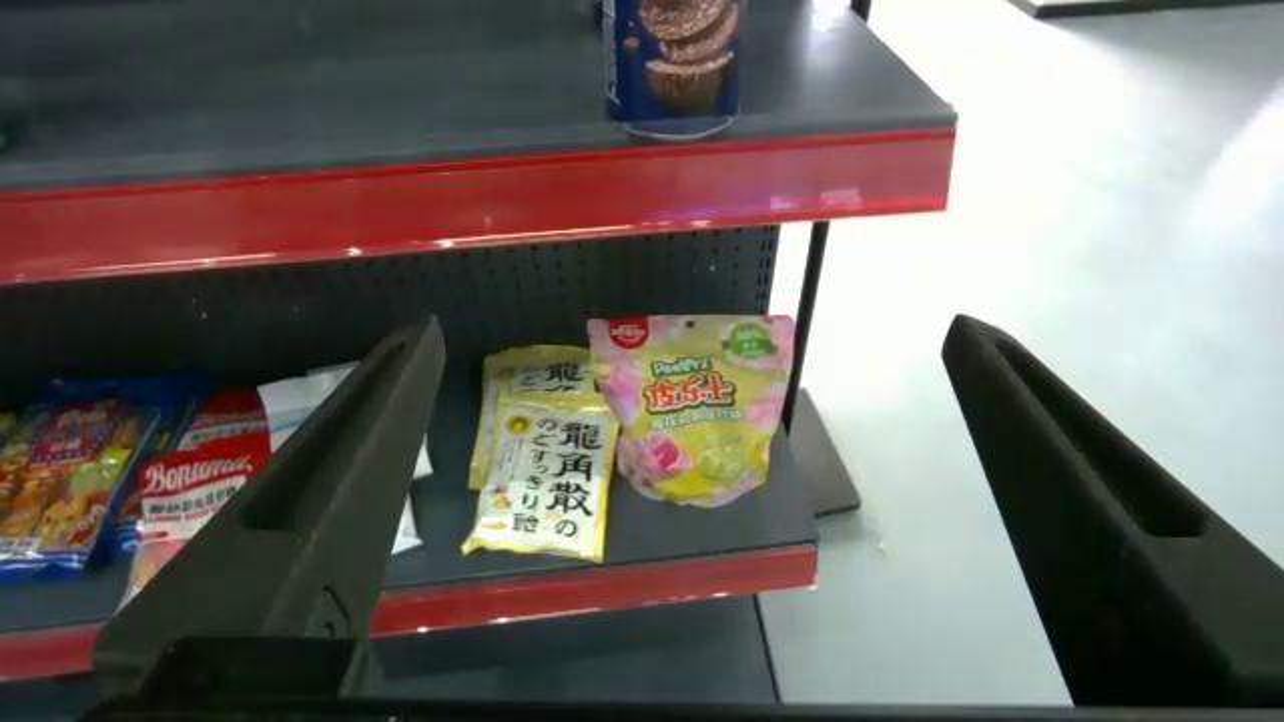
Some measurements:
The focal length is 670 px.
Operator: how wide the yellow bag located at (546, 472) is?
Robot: Around 121 millimeters
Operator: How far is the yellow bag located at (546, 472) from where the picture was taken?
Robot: Around 671 millimeters
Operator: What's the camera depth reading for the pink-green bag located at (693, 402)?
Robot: Around 601 millimeters
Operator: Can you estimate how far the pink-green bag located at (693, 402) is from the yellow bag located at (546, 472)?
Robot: Around 176 millimeters
